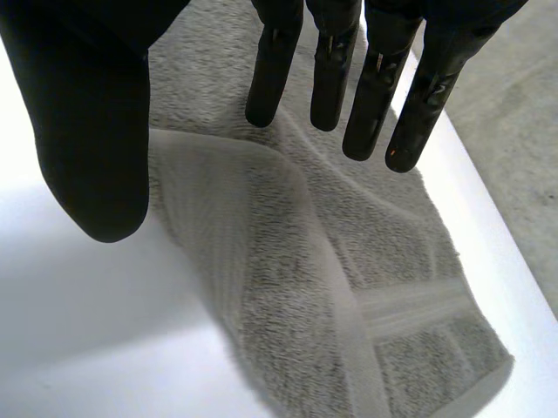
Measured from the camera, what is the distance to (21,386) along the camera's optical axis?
0.385 ft

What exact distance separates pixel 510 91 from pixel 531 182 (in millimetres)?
165

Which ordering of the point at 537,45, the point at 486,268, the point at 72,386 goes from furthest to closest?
the point at 537,45
the point at 486,268
the point at 72,386

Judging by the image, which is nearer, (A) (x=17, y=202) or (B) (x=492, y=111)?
(A) (x=17, y=202)

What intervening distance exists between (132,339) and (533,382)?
17.07 inches

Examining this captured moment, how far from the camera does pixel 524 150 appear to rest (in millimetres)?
584

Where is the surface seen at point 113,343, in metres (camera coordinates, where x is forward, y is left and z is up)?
(0.136, 0.065, -0.055)

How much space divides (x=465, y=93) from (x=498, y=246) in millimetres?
314

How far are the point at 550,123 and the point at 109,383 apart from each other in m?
0.70

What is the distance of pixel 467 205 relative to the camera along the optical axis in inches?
19.65

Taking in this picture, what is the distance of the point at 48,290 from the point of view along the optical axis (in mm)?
132

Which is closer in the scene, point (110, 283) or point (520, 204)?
point (110, 283)

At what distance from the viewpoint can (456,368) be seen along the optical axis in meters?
0.28

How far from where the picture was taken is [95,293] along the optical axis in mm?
140

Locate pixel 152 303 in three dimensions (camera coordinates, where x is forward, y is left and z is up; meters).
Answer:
(0.150, 0.054, -0.043)

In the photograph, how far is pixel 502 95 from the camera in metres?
0.61

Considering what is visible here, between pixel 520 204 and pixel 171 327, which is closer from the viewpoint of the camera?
pixel 171 327

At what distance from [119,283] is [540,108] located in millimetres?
690

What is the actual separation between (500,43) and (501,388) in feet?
1.92

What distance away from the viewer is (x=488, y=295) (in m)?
0.40

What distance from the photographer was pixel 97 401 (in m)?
0.13

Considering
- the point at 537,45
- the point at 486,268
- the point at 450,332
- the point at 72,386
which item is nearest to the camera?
the point at 72,386

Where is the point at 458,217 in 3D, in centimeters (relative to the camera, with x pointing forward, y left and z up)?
(44.9, -23.9, -1.5)
